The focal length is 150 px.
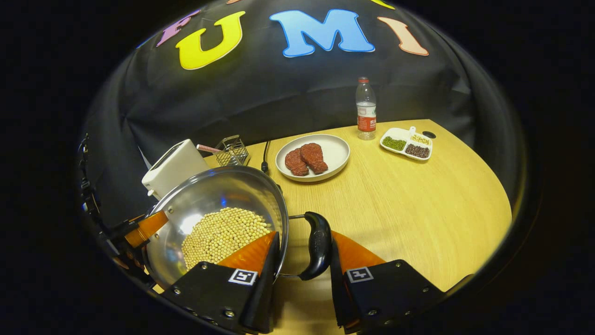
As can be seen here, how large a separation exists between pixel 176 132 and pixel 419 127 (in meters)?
1.024

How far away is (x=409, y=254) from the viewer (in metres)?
0.145

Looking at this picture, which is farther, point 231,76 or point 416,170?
point 231,76

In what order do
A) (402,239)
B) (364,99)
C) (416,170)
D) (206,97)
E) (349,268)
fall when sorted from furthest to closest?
1. (206,97)
2. (364,99)
3. (416,170)
4. (402,239)
5. (349,268)

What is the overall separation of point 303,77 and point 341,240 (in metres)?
0.510

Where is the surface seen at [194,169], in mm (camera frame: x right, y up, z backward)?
(-301, -6, -363)

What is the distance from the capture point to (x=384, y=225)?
211 mm

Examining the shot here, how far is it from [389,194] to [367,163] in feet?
0.381

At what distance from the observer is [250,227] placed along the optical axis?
0.631 feet

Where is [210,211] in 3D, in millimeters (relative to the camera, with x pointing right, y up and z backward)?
(-159, -90, -229)

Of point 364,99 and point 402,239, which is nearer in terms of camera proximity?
point 402,239

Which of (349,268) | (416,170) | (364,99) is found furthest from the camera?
(364,99)

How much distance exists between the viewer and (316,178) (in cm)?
32.0

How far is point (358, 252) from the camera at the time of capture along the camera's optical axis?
0.277ft

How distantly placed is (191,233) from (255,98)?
0.489 m

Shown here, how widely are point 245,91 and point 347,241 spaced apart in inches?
21.55

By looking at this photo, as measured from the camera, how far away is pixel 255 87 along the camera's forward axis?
0.432 m

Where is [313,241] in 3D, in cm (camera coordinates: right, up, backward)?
(1.3, -6.7, -10.5)

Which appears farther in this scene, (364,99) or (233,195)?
(364,99)

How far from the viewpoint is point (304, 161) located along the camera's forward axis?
38.3cm

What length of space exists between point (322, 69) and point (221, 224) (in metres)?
0.550

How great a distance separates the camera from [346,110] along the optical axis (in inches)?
19.32

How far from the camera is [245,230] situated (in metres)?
0.189
